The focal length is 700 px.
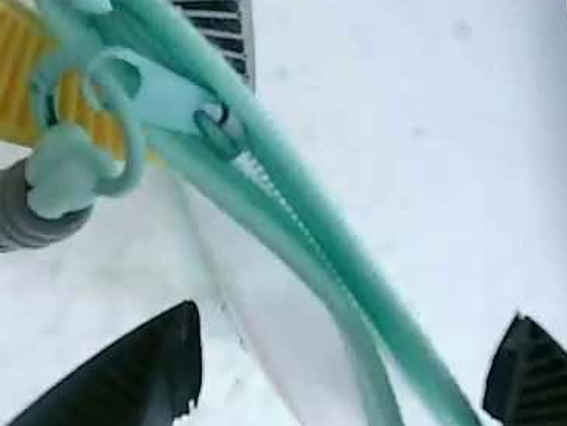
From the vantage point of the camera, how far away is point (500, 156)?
42.1 cm

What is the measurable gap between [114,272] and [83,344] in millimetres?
31

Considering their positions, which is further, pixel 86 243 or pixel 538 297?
pixel 538 297

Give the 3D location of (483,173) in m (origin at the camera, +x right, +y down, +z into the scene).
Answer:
(0.116, -0.023, 0.412)

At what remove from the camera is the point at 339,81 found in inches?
13.97

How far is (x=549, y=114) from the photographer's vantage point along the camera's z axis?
44.8 cm

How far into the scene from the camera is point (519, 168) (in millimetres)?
430

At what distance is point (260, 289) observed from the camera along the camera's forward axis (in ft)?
1.040

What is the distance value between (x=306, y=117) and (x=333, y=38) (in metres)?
0.045

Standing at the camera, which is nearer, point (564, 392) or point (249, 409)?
point (564, 392)

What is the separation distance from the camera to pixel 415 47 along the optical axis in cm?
38.6

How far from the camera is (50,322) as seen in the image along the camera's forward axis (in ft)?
0.870

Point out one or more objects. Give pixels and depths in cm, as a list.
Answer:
- zip slider [212, 123]: 11.4 cm
- pouch [280, 358]: 32.2 cm

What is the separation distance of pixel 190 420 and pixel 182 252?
2.84 inches

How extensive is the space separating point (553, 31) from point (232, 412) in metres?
0.316

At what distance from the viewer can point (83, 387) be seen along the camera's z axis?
10.9cm

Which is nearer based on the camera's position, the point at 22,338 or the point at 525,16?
the point at 22,338

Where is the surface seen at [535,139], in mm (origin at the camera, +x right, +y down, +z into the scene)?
(155, -45, 439)
